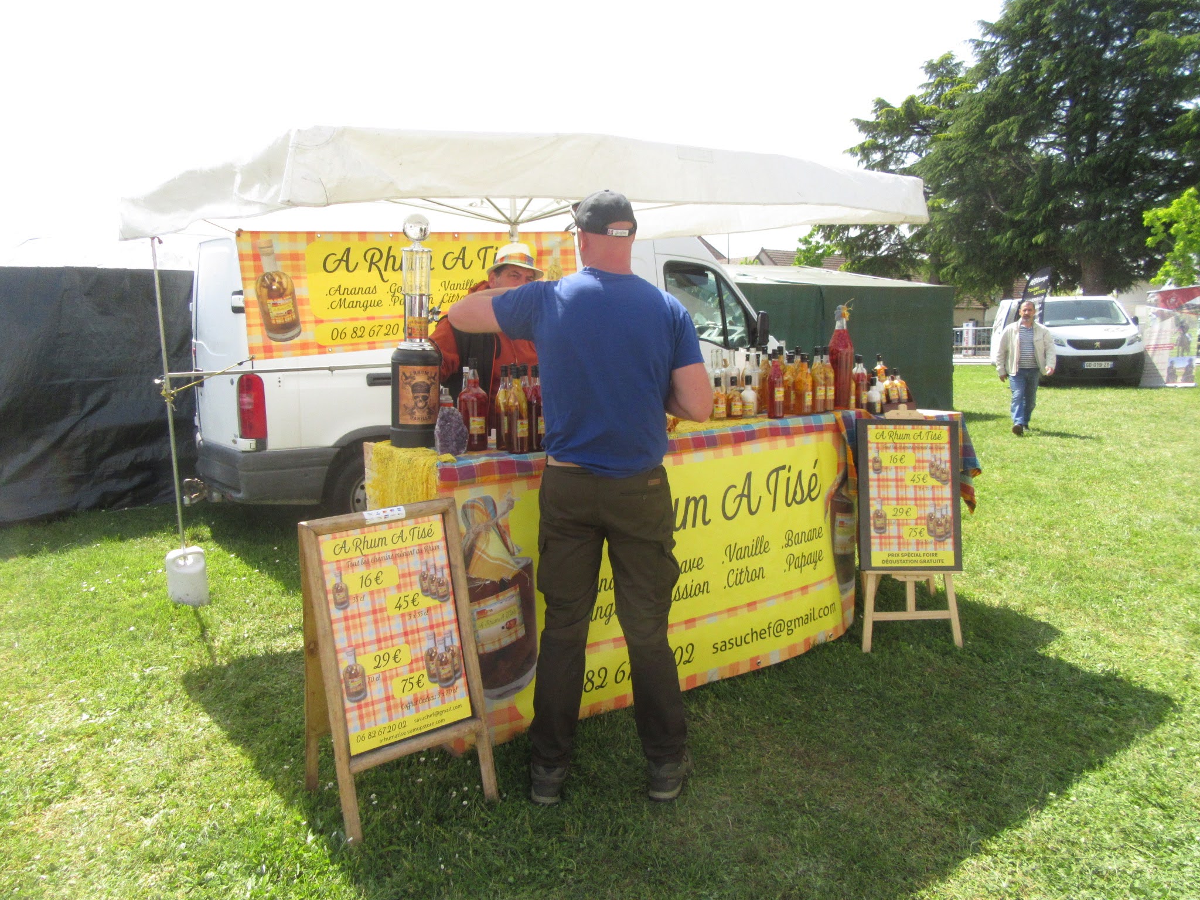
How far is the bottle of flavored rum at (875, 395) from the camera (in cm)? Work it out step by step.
Endpoints: (875, 376), (875, 415)
True size ≈ 20.7 cm
Size in pixels = 415 - 376 = 39 px
Focal length ≈ 790 px
Depth = focal length · true size / size in pixels = 790 · 20.7 / 39 = 419.3 cm
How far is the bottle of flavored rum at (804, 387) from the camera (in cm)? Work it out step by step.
Endpoints: (804, 353), (803, 414)
True size ≈ 30.9 cm
Size in pixels = √((804 - 803)² + (414 - 353)²) = 61 px
Depth = focal length · true size / size in pixels = 790 · 30.9 / 61 = 400.2 cm
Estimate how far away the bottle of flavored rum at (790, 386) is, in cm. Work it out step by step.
Endpoints: (790, 353), (789, 414)
True size ≈ 31.1 cm
Size in pixels = √((790 - 789)² + (414 - 353)²) = 61 px
Depth = focal length · true size / size in pixels = 790 · 31.1 / 61 = 402.8 cm
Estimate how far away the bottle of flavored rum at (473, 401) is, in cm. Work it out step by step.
Endpoints: (471, 361), (471, 452)
True size ≈ 36.0 cm
Size in pixels = 452 - 361 = 91 px
Depth = focal length · true size / size in pixels = 790 · 36.0 / 91 = 312.5 cm
